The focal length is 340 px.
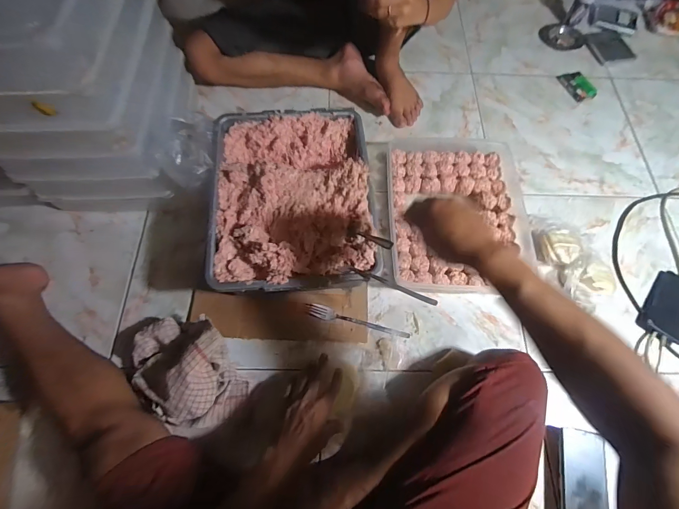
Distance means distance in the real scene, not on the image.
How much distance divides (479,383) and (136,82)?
0.737 m

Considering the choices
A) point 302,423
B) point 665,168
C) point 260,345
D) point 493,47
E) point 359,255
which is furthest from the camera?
point 493,47

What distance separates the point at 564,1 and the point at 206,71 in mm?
1126

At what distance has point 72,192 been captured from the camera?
722mm

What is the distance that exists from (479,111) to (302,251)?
64.7 centimetres

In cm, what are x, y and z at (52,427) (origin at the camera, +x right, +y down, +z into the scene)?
(-45.3, 27.4, 53.7)

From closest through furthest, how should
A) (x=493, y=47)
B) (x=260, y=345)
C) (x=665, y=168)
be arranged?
(x=260, y=345) → (x=665, y=168) → (x=493, y=47)

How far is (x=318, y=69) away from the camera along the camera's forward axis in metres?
0.887

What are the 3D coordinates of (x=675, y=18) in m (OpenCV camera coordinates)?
(0.982, -0.691, 0.993)

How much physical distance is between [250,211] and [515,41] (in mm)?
965

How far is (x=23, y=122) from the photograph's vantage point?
0.588 metres

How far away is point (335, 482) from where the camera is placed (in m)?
0.531

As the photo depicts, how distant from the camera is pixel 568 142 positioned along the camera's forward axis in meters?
0.867

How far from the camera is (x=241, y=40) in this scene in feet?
2.702

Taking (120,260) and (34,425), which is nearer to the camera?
(34,425)

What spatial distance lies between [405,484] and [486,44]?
3.727 feet

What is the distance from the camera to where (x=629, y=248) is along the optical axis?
0.757 metres

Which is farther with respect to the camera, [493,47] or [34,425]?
[493,47]

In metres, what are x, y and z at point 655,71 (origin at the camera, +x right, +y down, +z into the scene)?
(0.911, -0.528, 0.980)

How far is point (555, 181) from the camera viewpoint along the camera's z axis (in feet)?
2.682

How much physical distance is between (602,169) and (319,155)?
0.691 metres

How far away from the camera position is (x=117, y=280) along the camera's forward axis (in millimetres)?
673
